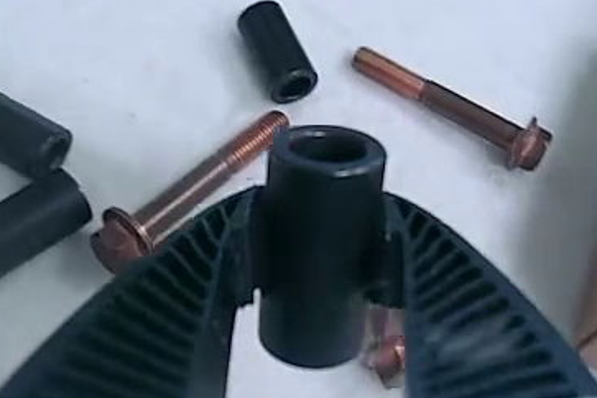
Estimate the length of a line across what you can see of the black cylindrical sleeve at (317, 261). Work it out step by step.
Real span ~ 4.2 cm
Opposite edges: (314, 368), (323, 126)
Span in pixels = sqrt((323 - 314)**2 + (368 - 126)**2) = 242 px
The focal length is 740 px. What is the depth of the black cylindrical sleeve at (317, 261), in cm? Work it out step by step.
Distance from the camera = focal length * real span / span in pixels = 740 * 4.2 / 242 = 12.8 cm
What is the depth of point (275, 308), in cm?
12.7
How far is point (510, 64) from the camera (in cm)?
29.6
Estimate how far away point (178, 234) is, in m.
0.116
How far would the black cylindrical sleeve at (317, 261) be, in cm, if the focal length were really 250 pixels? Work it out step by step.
Distance from the camera = focal length * real span / span in pixels = 250 * 4.2 / 242 = 4.3 cm
